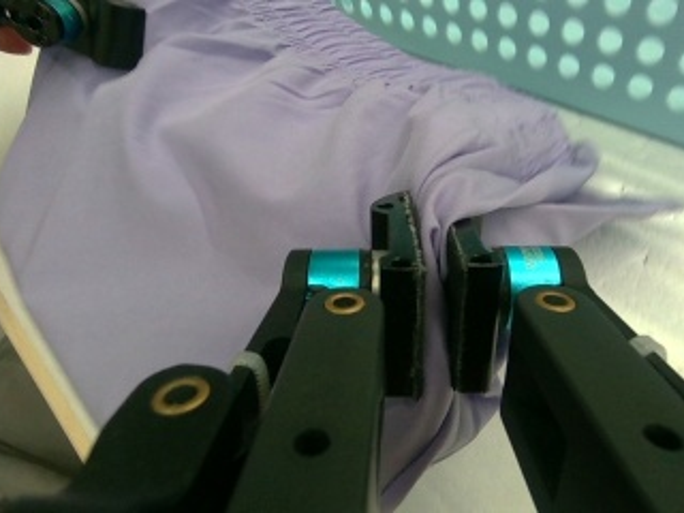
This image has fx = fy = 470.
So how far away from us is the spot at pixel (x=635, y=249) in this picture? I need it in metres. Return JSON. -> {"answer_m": 0.154}
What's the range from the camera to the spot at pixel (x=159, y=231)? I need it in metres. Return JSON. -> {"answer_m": 0.175}
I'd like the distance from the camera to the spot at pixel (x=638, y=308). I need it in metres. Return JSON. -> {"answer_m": 0.142}
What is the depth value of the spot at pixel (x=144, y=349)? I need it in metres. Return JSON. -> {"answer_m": 0.172}
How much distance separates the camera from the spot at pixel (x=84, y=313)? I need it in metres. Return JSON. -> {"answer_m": 0.189}
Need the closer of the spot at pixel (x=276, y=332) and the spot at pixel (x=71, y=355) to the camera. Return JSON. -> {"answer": "spot at pixel (x=276, y=332)"}
